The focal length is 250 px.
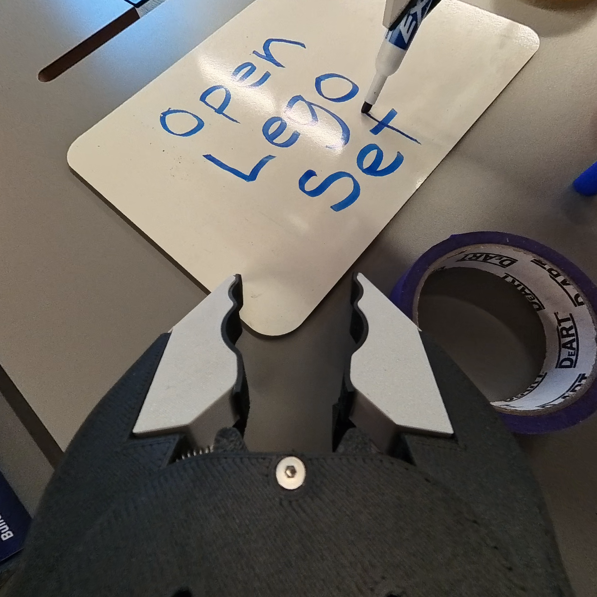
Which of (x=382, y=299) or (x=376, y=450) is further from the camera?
(x=382, y=299)

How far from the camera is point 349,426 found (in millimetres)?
129

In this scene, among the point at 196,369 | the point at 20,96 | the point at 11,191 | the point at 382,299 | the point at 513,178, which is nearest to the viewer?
the point at 196,369

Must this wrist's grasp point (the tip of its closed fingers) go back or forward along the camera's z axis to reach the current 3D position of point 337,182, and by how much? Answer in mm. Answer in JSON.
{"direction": "forward", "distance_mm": 20}

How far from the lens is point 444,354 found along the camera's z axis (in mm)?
81

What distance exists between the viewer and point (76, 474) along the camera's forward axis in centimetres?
5.4

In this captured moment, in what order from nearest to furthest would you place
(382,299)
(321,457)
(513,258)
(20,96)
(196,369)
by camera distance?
1. (321,457)
2. (196,369)
3. (382,299)
4. (513,258)
5. (20,96)

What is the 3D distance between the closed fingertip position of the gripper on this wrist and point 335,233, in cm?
3.8

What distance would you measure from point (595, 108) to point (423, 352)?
0.248 m

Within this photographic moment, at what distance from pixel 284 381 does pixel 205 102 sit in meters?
0.223

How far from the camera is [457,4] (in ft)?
0.708

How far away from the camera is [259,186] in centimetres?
17.6

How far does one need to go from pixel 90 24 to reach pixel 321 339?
371 millimetres

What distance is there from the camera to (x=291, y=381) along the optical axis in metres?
0.140

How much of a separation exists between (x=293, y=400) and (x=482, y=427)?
92 mm

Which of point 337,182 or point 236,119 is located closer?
point 337,182

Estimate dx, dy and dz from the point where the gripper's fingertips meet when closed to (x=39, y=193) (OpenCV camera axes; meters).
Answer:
(-0.192, -0.064, 0.033)

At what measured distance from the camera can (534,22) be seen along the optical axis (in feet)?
0.676

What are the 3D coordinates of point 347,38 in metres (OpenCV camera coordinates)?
(0.041, -0.220, 0.212)

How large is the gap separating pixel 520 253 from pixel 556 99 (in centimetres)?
15.4

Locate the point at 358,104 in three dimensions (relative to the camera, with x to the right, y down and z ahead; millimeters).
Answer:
(46, -148, 191)

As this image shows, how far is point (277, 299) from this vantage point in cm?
15.2

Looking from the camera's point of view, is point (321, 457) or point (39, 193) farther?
point (39, 193)

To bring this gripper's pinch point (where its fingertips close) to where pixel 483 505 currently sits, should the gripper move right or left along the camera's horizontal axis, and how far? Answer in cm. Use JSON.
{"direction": "right", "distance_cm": 3.6}

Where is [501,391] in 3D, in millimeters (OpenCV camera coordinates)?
(106, 49, 131)

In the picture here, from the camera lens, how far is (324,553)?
1.59 inches

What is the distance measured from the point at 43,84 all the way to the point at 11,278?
0.186m
